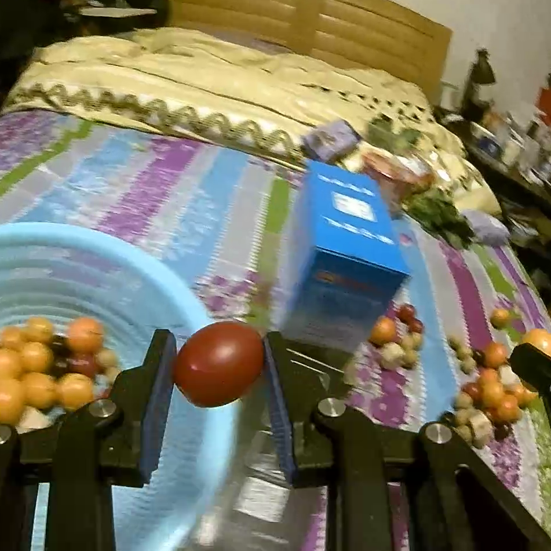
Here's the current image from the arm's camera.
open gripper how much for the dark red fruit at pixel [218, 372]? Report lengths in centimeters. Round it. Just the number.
3
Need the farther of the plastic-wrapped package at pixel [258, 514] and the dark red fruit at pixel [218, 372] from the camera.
plastic-wrapped package
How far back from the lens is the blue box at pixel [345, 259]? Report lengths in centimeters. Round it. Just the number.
25
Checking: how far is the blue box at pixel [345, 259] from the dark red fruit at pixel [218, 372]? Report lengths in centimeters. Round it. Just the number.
17
